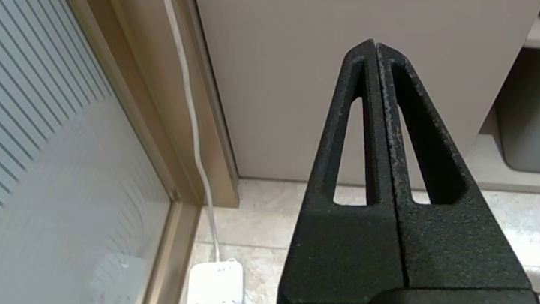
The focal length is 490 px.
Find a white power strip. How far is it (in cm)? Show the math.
Location: (214, 290)
Edge pixels: (187, 295), (243, 295)
Span in pixels = 243 - 187 = 56 px
Physical span ≈ 9.6 cm
Distance = focal length * physical span / span in pixels = 490 * 9.6 / 56 = 84.0 cm
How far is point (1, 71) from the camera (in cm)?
39.5
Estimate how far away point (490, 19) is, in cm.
59.5
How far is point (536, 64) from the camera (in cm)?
82.3
